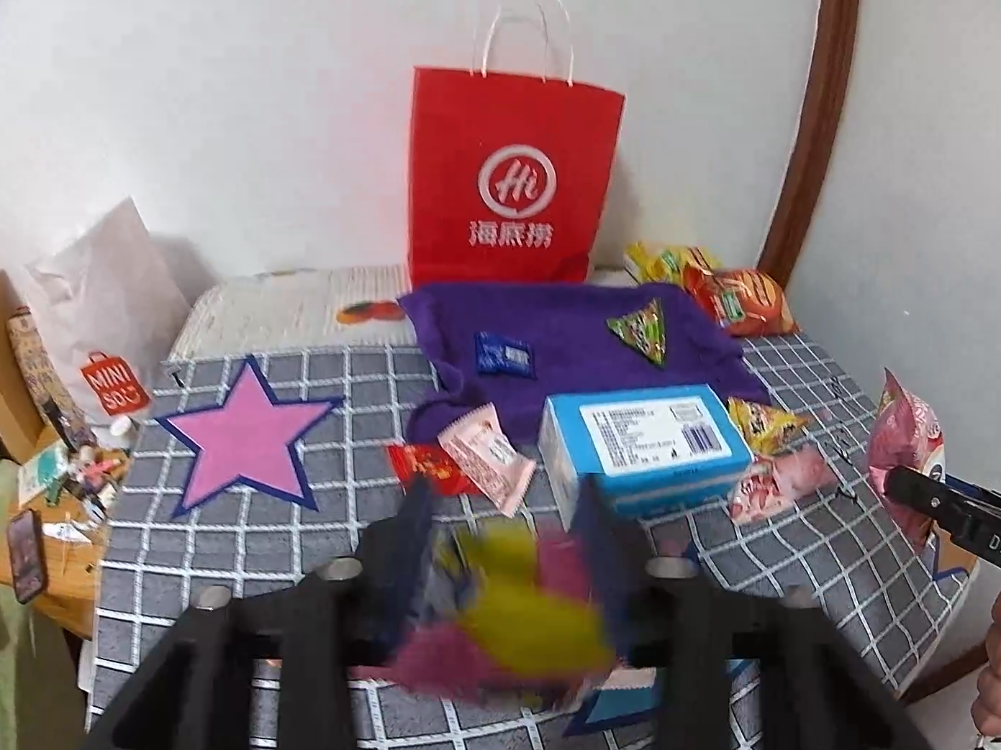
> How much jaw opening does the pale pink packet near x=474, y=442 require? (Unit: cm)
3.9
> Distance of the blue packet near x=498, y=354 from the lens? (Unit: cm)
42.2
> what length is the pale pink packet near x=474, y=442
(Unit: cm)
7.3
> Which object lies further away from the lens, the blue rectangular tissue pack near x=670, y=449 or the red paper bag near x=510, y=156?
red paper bag
